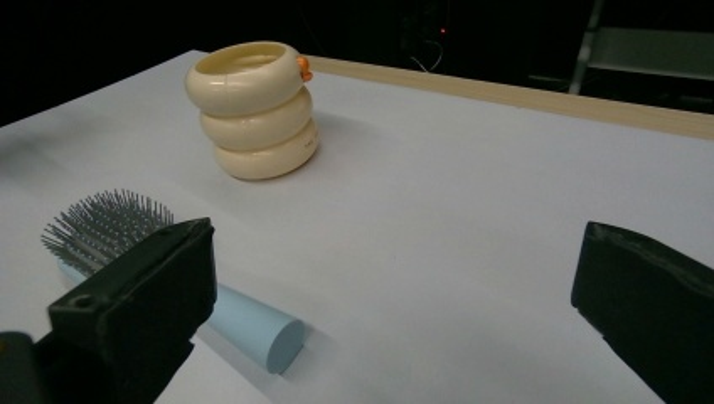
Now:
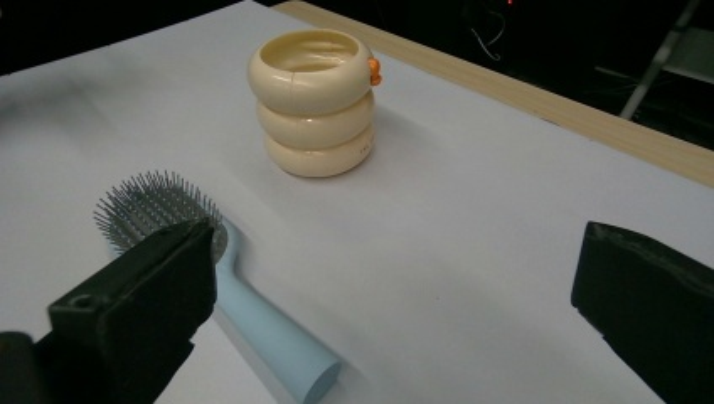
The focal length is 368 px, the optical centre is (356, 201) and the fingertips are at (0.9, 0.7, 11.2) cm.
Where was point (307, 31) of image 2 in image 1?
[239, 46]
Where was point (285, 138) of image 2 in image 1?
[230, 143]
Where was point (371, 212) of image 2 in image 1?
[324, 199]
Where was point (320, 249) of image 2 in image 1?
[276, 237]
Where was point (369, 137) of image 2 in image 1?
[313, 132]
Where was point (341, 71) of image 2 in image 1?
[271, 69]
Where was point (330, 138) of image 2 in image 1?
[274, 136]
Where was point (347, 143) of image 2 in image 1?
[292, 140]
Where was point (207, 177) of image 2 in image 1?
[160, 194]
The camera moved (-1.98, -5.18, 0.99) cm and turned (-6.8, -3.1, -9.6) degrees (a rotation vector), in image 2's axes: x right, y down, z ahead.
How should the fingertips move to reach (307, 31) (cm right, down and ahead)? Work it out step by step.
Same point in image 1: (239, 46)
Lens distortion: small
With the camera's turn undone = (239, 46) rotated by (6.8, 3.1, 9.6) degrees = (286, -23)
Parallax in y = -23 − 31 = -54 px
Pixels from centre = -23 − 201 = -224 px
Depth = (focal length × move down − pixels from centre × move ahead) / parallax = (368 × (-5.18) − (-224) × 0.99) / (-54) = (-1906.24 − (-221.76)) / (-54) = -1684.48 / (-54) = 31.2 cm
Right of the camera ≈ -4.2 cm
Down from the camera ≈ -14.7 cm
From the fingertips = (right, down, depth) − fingertips = (-4.2, -14.7, 31.2) − (0.9, 0.7, 11.2) = (-5.1, -15.4, 20.0) cm
Would closing now pinch that exact spot? no
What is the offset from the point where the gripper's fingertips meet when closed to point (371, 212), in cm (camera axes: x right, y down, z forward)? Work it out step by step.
Same point in image 1: (324, 199)
Lens distortion: small
With the camera's turn undone = (324, 199) rotated by (6.8, 3.1, 9.6) degrees = (348, 152)
Parallax in y = 152 − 212 = -60 px
Pixels from centre = 152 − 201 = -49 px
Depth = (focal length × move down − pixels from centre × move ahead) / parallax = (368 × (-5.18) − (-49) × 0.99) / (-60) = (-1906.24 − (-48.51)) / (-60) = -1857.73 / (-60) = 31.0 cm
Right of the camera = (x − centre x) × depth / focal length = (371 − 356) × 31.0 / 368 = 1.3 cm
Down from the camera = (y − centre y) × depth / focal length = (212 − 201) × 31.0 / 368 = 0.9 cm
From the fingertips = (right, down, depth) − fingertips = (1.3, 0.9, 31.0) − (0.9, 0.7, 11.2) = (0.4, 0.2, 19.8) cm
Would closing now pinch that exact spot? no
